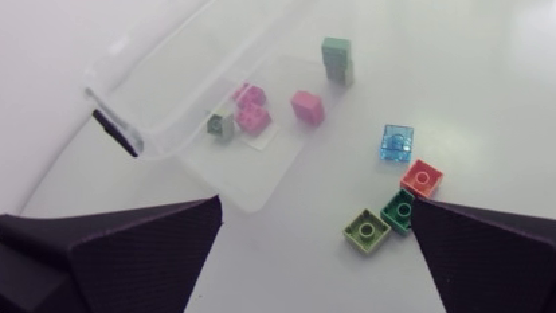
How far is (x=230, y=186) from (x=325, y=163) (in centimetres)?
11.4

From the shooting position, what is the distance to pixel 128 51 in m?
0.286

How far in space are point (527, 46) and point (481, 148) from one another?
227mm

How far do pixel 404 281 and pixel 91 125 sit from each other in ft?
1.909

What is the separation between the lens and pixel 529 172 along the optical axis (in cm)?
24.4

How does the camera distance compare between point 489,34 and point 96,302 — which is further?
point 489,34

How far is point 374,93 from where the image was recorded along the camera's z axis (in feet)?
1.192

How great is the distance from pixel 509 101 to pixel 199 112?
35.5cm

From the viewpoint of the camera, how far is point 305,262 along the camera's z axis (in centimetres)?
28.0

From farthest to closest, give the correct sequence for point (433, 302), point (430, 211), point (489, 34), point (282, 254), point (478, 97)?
point (489, 34), point (478, 97), point (282, 254), point (433, 302), point (430, 211)

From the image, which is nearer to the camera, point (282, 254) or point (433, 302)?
point (433, 302)

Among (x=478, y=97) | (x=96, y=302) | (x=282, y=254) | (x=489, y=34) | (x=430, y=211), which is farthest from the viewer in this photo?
(x=489, y=34)

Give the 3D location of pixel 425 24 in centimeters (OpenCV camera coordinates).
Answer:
(23.0, -20.7, 40.8)

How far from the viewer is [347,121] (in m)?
0.353

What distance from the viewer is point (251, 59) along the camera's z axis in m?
0.191

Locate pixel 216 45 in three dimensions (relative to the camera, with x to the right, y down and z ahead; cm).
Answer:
(-8.1, -14.0, 36.7)

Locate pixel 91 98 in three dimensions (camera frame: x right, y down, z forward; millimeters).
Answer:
(-176, -48, 243)

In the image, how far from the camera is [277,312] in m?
0.261

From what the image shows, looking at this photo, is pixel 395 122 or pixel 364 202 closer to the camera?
pixel 364 202

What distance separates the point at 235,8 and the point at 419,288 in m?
0.385

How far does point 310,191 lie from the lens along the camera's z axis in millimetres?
319

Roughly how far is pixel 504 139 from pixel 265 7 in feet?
1.176

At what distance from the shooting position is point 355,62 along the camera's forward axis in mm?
405
